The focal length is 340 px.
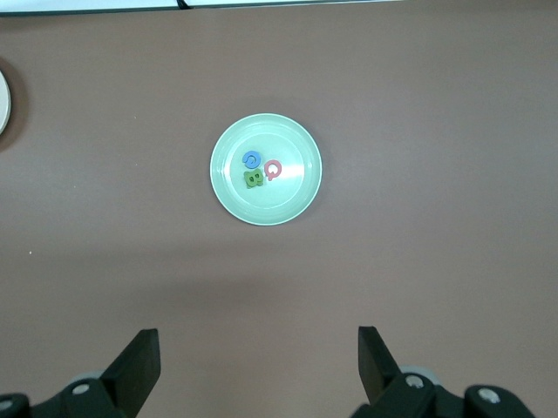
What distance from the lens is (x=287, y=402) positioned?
63.2 centimetres

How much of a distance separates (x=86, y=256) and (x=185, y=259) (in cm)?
18.8

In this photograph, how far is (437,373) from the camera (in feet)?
2.051

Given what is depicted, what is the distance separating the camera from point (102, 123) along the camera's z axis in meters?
0.622

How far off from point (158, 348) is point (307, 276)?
492 millimetres

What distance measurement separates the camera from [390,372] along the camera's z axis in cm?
11.3

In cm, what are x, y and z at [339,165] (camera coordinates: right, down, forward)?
(10.7, -8.2, 61.9)

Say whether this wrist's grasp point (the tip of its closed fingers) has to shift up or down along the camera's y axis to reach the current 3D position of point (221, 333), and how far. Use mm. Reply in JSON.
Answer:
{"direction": "down", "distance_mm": 170}

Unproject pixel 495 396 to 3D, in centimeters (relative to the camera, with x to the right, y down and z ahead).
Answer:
(5.9, 5.2, 9.3)

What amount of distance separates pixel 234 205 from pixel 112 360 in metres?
0.377

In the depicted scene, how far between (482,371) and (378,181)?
1.331 ft

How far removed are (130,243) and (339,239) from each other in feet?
1.278

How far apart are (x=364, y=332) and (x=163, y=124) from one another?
577mm

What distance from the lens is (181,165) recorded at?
0.623 m

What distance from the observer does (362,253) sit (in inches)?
24.49

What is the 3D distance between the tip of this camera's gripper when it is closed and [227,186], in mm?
466

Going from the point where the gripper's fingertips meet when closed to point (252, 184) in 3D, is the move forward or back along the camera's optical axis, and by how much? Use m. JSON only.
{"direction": "forward", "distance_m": 0.443}

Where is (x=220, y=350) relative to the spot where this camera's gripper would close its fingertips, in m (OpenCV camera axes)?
(-0.104, 0.204, 0.467)

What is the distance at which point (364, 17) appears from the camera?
0.610m

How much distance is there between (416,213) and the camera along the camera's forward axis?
24.36 inches

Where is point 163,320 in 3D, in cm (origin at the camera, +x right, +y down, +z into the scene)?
(-22.1, 20.8, 63.1)

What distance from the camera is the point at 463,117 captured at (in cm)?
61.2
